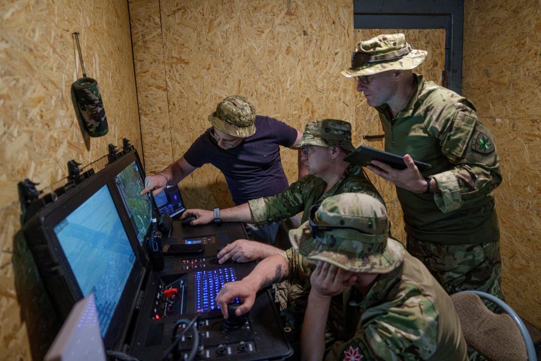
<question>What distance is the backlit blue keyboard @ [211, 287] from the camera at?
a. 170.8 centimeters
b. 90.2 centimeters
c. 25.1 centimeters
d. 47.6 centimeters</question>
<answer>a.</answer>
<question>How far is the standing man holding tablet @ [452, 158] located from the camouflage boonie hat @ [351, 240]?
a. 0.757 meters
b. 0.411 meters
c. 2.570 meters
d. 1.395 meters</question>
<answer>a.</answer>
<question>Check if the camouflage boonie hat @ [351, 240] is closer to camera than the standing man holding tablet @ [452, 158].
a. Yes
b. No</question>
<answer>a.</answer>
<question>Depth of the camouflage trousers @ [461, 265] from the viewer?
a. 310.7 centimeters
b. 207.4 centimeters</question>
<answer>b.</answer>
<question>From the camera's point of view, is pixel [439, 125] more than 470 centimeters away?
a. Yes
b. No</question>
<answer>b.</answer>
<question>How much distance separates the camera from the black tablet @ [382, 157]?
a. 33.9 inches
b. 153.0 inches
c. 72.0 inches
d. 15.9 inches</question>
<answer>c.</answer>
